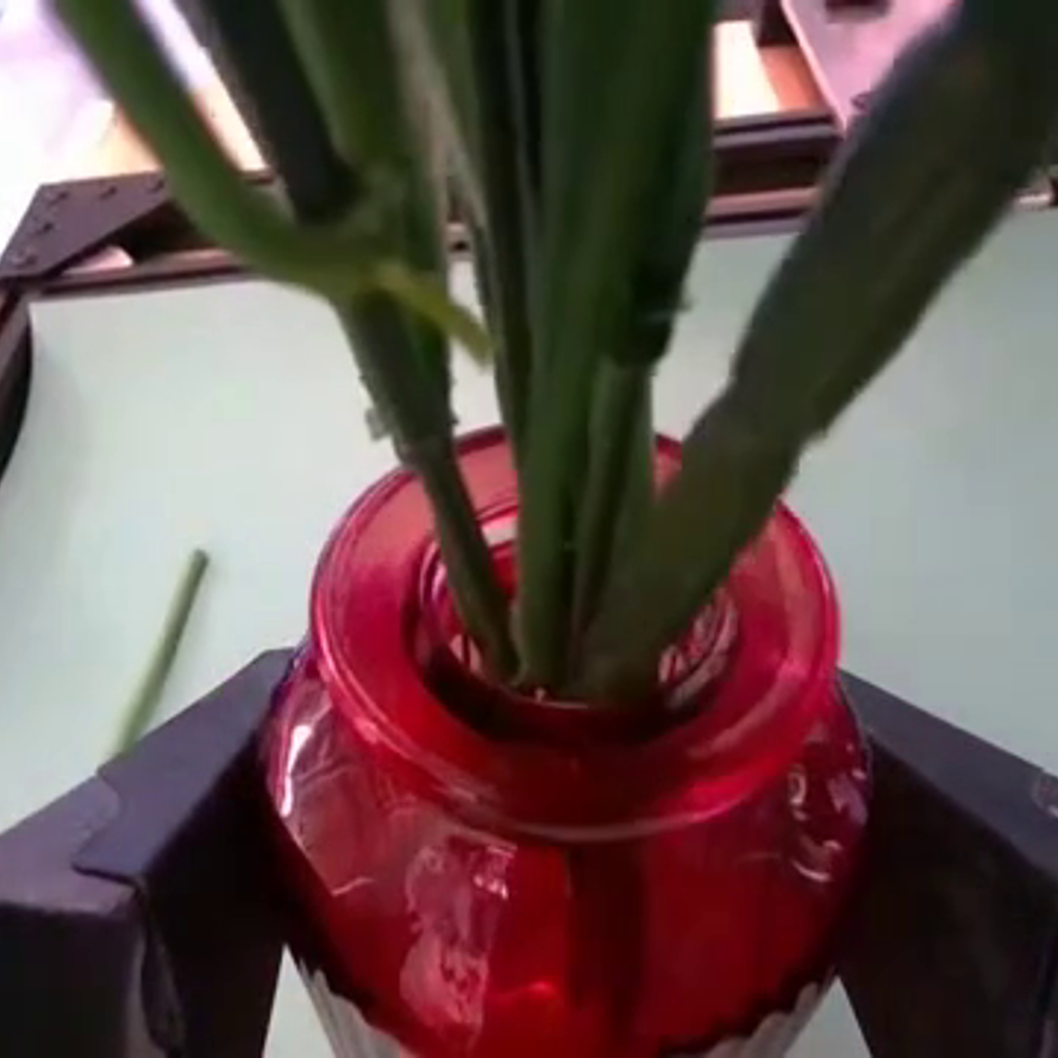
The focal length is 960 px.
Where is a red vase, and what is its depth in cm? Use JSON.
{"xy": [574, 868], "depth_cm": 6.8}
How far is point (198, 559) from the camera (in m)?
0.257
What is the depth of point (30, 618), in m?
0.255
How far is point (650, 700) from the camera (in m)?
0.072
